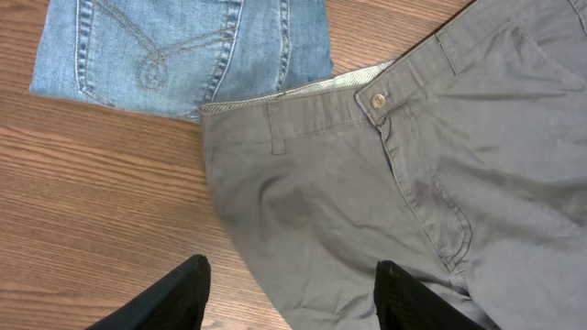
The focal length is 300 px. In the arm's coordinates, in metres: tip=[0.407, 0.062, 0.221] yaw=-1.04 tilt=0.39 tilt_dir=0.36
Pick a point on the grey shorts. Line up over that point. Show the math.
Grey shorts: pixel (413, 166)
Spot straight below the gripper: (279, 182)
Error right in the picture ~ 0.147 m
Error up in the picture ~ 0.017 m
Picture right, in the arm's axes = (cos(yaw), sin(yaw)) = (cos(-1.04), sin(-1.04)) = (0.506, -0.862)
Picture up, in the arm's axes = (-sin(yaw), cos(yaw)) = (0.862, 0.506)
Move = error right * picture right + error up * picture up = 0.147 * (0.506, -0.862) + 0.017 * (0.862, 0.506) = (0.089, -0.118) m
Goal = tip + move = (0.407, 0.062) + (0.089, -0.118) = (0.496, -0.056) m
Distance to move = sqrt(0.089**2 + (-0.118)**2) = 0.148 m
Lined up to begin with (within 0.02 m)? 0.148 >= 0.02, so no
